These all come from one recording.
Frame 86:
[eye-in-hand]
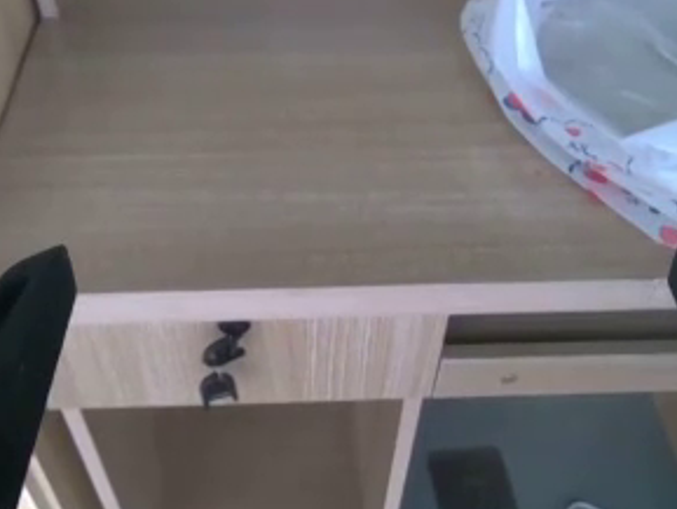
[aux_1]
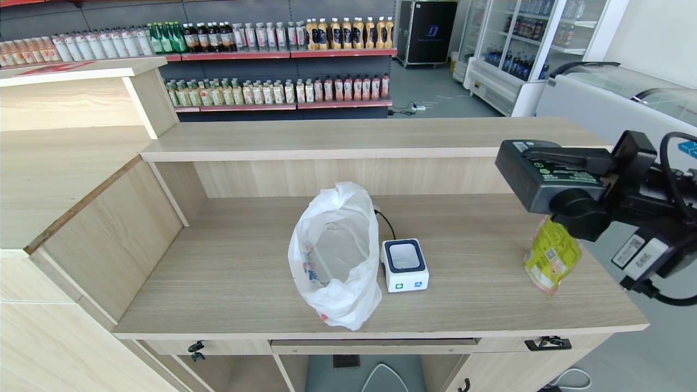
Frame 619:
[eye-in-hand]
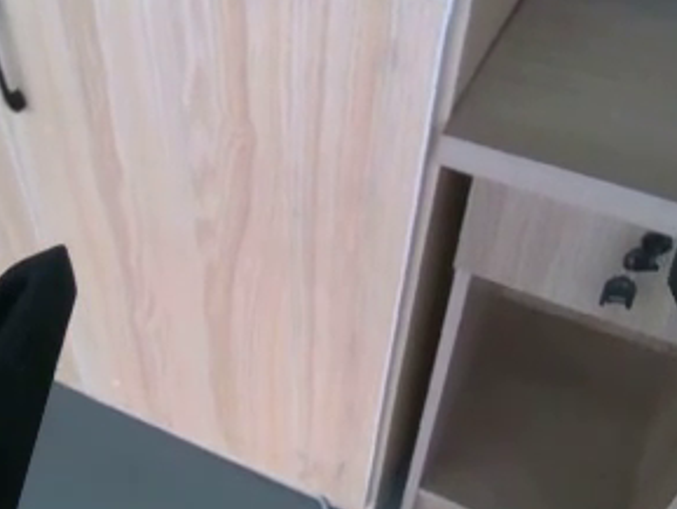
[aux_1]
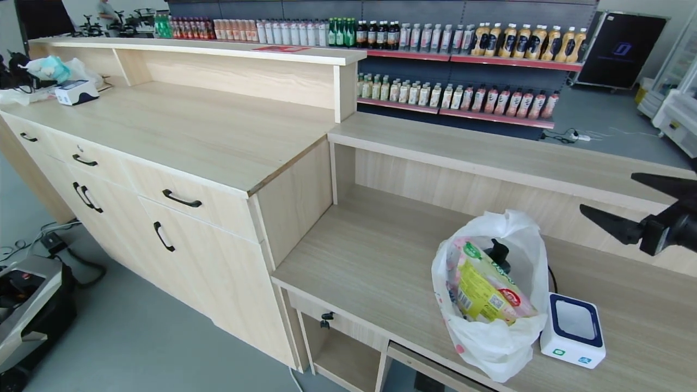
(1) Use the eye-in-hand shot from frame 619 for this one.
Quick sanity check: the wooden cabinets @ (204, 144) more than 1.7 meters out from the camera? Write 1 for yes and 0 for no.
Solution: 0
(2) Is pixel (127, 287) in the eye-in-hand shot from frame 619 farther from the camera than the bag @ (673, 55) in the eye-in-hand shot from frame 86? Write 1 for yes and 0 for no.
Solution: 1
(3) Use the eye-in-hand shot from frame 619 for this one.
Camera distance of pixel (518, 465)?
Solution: 1.026 meters
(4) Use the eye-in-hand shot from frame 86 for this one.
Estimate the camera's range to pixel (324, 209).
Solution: 0.514 meters
